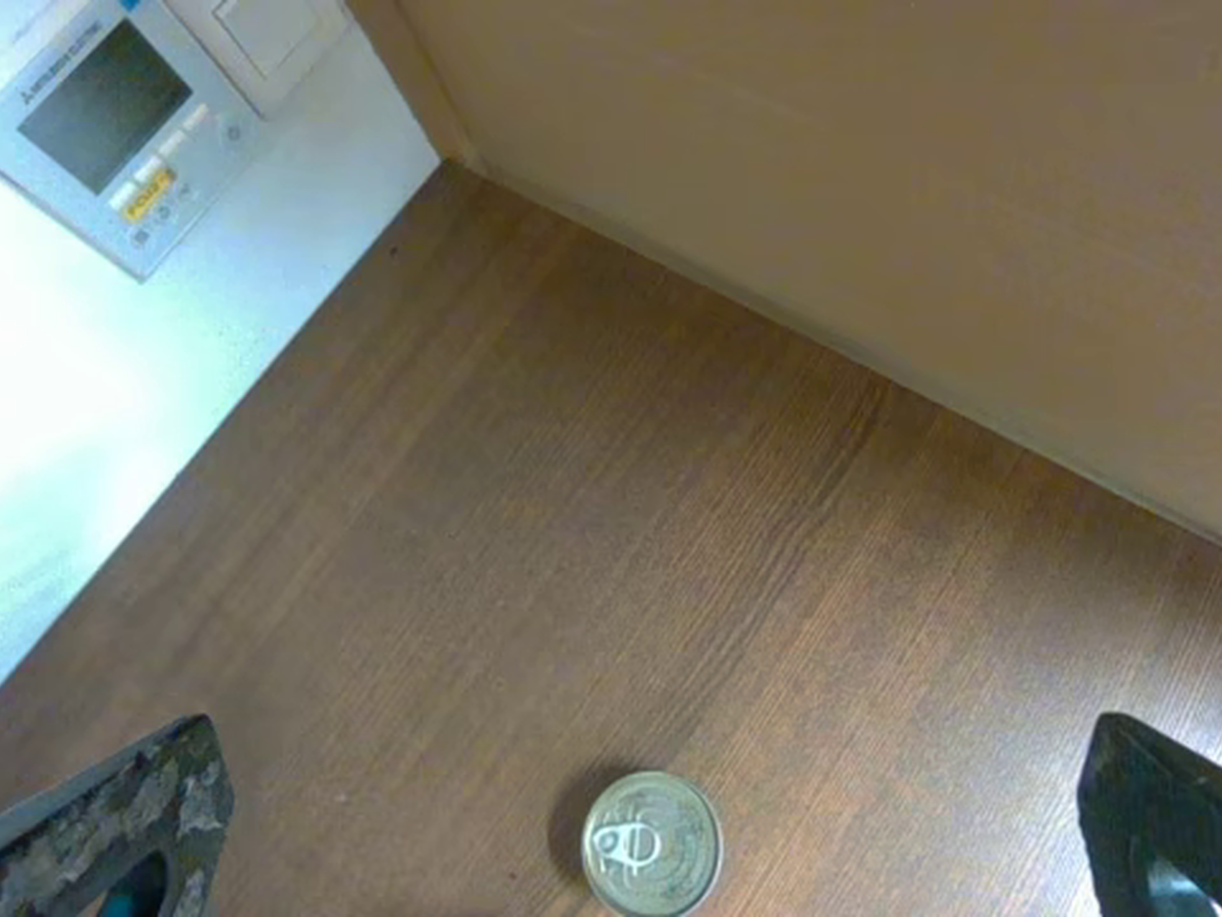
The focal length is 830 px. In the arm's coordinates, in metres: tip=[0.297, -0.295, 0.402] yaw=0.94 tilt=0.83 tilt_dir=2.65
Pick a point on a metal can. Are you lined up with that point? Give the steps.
Metal can: pixel (653, 836)
Where the gripper would land if it went straight down: (765, 788)
Offset right in the image ≈ -0.061 m
Offset up in the image ≈ -0.026 m
Image right, in the arm's axes = (cos(yaw), sin(yaw)) = (cos(0.94), sin(0.94)) = (0.590, 0.808)
Image up, in the arm's axes = (-sin(yaw), cos(yaw)) = (-0.808, 0.590)
Move = offset right × image right + offset up × image up = -0.061 × (0.590, 0.808) + (-0.026) × (-0.808, 0.590) = (-0.015, -0.065) m
Target = tip + move = (0.297, -0.295) + (-0.015, -0.065) = (0.282, -0.360) m
Length of the move = √((-0.015)² + (-0.065)²) = 0.067 m
Lined up (within 0.02 m)? 0.067 ≥ 0.02, so no
